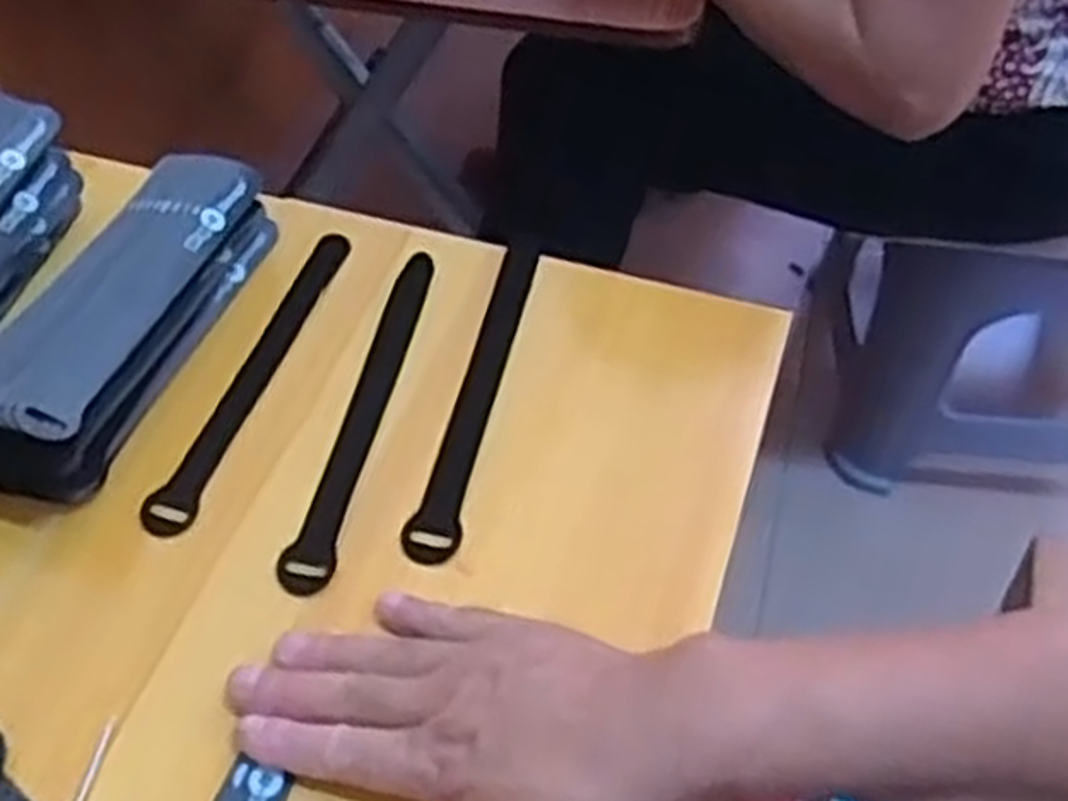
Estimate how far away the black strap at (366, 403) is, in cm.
59.6
